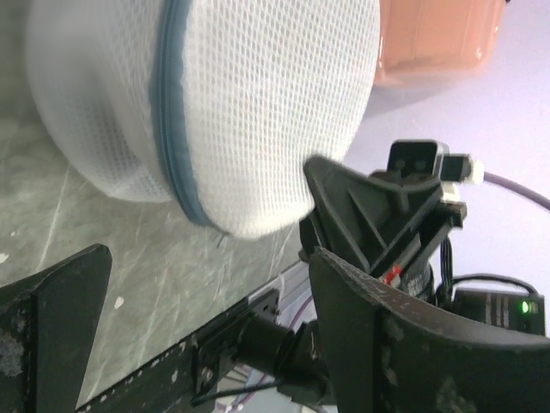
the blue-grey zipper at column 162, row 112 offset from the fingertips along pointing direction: 3.2cm
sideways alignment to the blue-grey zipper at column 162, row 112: left: 1.6cm
